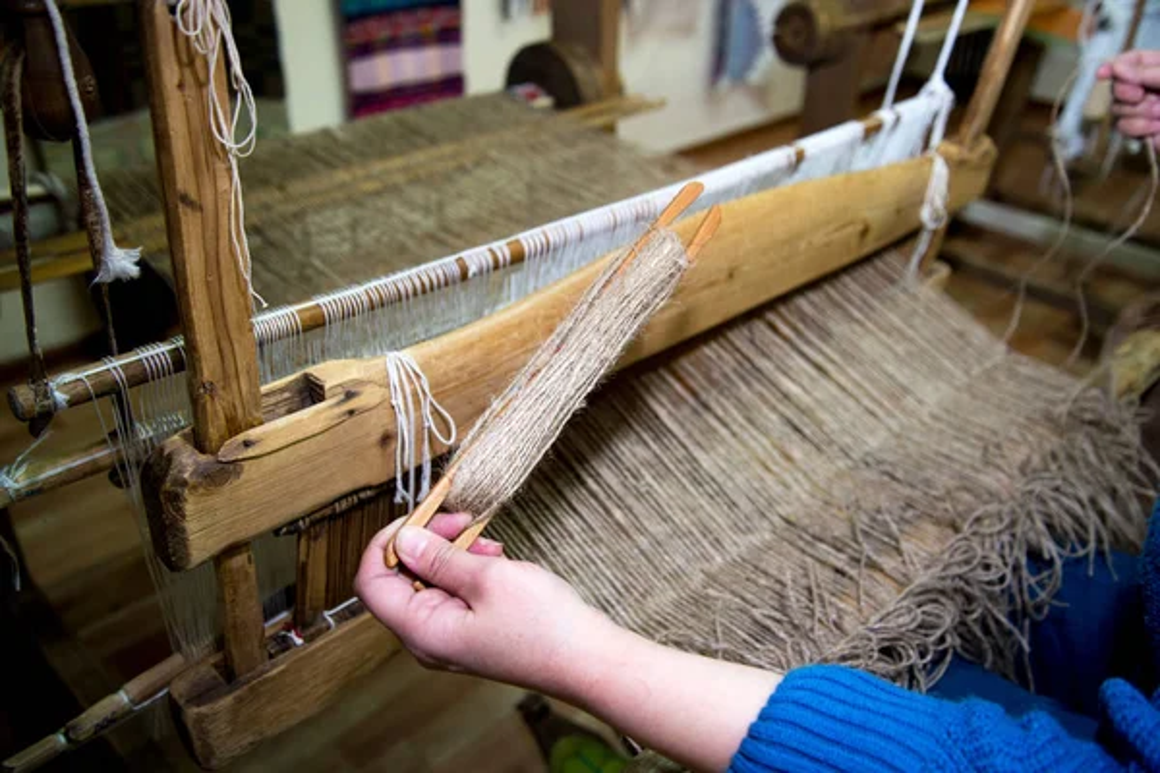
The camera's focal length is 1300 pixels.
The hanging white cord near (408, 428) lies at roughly 109 cm from the camera.
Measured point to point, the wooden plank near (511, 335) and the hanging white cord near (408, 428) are 13 cm apart.
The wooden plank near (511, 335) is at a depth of 115 cm.
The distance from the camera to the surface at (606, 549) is 125 cm.
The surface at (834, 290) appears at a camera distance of 157 cm.
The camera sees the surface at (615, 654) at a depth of 91 cm.
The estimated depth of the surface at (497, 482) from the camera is 101 cm.
